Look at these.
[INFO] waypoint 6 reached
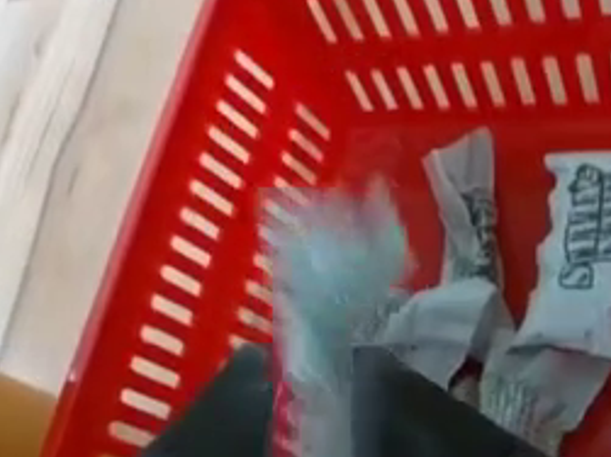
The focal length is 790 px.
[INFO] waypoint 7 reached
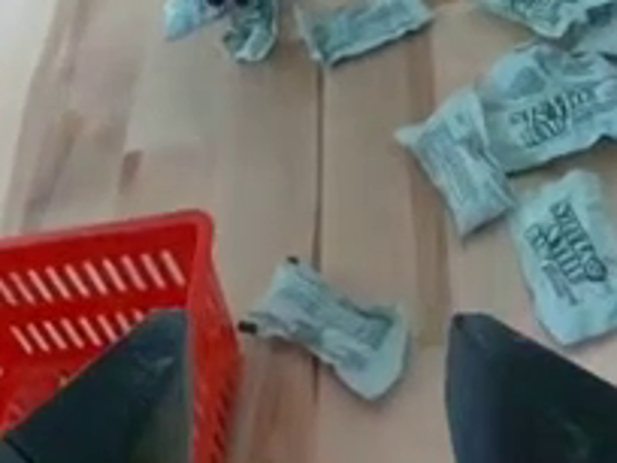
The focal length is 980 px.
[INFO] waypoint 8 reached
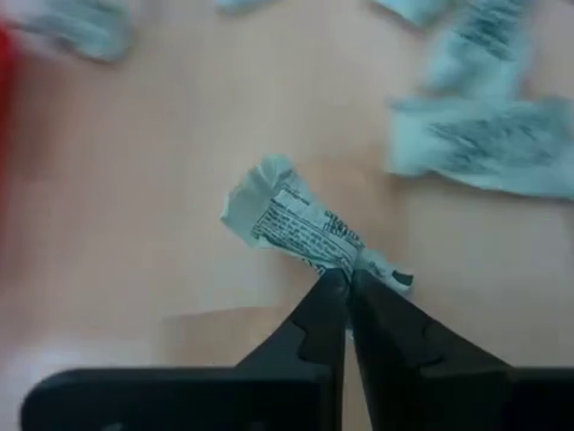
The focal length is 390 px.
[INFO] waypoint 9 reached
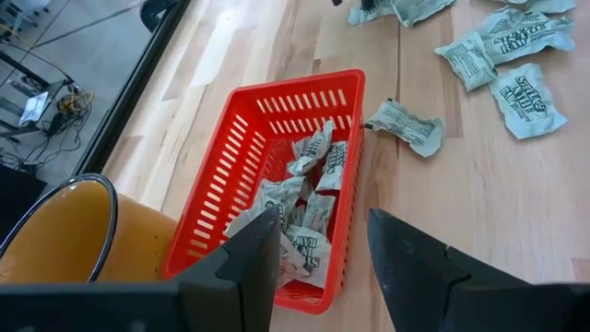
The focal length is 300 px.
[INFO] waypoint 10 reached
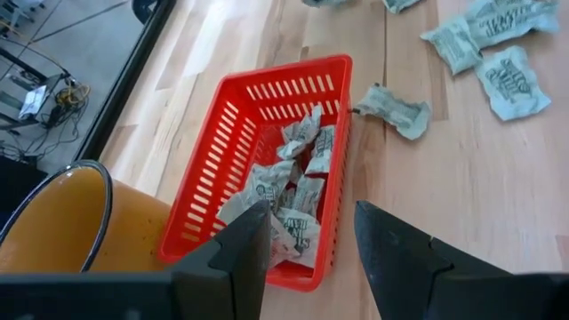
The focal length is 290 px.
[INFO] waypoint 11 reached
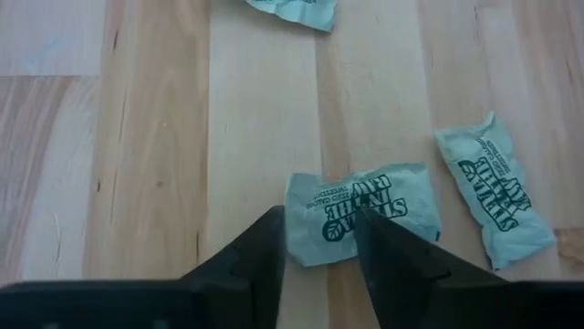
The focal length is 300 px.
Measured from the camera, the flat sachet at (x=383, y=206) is 10.5 cm away.
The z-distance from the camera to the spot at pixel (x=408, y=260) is 6.7 cm.
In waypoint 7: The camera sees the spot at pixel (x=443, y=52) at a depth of 37.9 cm.
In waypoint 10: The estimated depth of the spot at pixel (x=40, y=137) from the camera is 244.6 cm.
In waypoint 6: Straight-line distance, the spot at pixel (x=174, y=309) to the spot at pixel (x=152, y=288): 0.8 cm.
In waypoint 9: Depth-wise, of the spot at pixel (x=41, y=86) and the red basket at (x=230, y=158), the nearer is the red basket at (x=230, y=158).
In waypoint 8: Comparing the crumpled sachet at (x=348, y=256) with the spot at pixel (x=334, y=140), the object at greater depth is the spot at pixel (x=334, y=140).
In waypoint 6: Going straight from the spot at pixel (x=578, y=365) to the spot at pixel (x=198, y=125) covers 9.4 cm.
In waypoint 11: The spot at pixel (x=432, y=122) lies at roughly 11.8 cm from the camera.
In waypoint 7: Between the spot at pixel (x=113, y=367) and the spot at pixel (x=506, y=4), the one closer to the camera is the spot at pixel (x=113, y=367).
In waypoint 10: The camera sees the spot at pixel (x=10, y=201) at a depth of 195.7 cm.
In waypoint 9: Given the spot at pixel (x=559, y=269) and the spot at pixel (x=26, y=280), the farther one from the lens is the spot at pixel (x=26, y=280).
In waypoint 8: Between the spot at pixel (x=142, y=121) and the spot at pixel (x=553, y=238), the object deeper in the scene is the spot at pixel (x=142, y=121).
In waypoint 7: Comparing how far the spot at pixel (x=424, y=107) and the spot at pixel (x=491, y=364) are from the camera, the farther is the spot at pixel (x=424, y=107).
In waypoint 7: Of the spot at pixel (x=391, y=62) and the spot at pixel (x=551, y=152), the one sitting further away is the spot at pixel (x=391, y=62).
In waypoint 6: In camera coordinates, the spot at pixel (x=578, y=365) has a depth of 15.0 cm.
